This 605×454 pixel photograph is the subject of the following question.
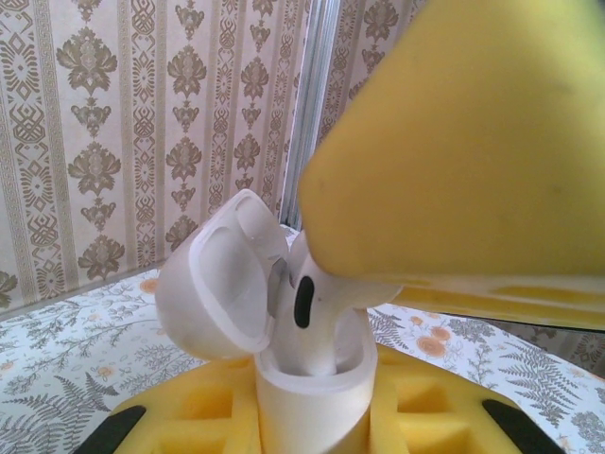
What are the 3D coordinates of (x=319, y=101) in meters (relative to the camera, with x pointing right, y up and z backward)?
(0.027, 0.259, -0.757)

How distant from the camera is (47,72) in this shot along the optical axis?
1.361 feet

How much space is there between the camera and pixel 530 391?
0.471 metres

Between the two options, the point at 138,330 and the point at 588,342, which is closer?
the point at 138,330

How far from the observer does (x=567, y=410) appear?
17.74 inches

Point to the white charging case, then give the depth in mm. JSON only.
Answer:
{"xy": [312, 392], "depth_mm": 54}

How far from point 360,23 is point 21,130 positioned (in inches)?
22.32

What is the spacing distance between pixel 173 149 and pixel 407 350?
46.1 cm

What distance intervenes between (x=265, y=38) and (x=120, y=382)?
0.569 meters

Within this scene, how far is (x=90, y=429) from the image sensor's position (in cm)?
33.3

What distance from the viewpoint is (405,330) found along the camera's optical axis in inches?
21.43

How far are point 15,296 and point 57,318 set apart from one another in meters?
0.075

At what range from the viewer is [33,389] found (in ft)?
1.180

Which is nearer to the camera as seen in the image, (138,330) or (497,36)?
(497,36)

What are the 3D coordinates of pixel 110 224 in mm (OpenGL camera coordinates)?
(-289, 4, -541)

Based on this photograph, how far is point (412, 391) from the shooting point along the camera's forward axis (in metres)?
0.068

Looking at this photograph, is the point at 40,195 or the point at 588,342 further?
the point at 588,342

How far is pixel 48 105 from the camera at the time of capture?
42.7 cm
